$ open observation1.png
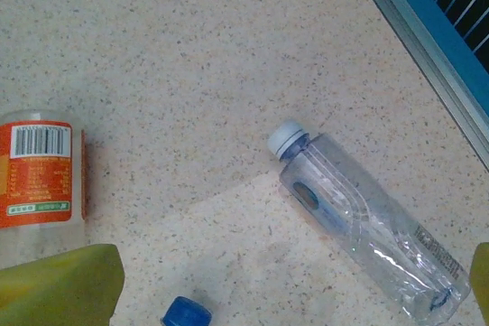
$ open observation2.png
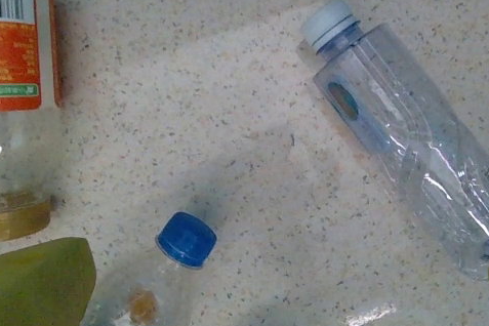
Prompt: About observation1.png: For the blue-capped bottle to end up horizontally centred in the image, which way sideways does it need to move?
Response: Left.

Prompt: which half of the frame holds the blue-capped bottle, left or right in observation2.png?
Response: Left.

